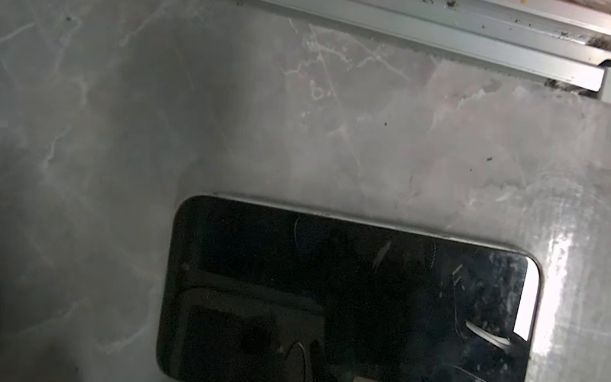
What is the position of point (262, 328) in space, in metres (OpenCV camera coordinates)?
(-0.015, 0.050, 0.162)

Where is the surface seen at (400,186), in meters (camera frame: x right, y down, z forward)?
(0.040, -0.002, 0.161)

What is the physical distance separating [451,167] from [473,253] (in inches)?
1.36

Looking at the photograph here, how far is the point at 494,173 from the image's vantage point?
152 millimetres

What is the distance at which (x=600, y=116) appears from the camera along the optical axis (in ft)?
0.467

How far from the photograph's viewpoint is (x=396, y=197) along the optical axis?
16.1cm

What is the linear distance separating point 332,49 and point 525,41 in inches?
4.18

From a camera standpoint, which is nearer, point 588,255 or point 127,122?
point 588,255

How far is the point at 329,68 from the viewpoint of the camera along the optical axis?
16.9cm

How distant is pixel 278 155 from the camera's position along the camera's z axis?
17.3 centimetres

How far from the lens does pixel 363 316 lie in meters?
0.154

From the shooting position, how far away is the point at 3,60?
0.652ft

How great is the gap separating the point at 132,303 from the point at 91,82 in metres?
0.087

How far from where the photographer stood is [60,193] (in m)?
0.193

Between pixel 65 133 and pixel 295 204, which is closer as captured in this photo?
pixel 295 204

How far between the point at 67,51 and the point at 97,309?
0.328 ft

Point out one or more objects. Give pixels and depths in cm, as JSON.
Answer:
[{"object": "counter", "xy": [116, 110], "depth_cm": 18.9}, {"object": "phone", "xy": [345, 314], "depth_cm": 15.6}]
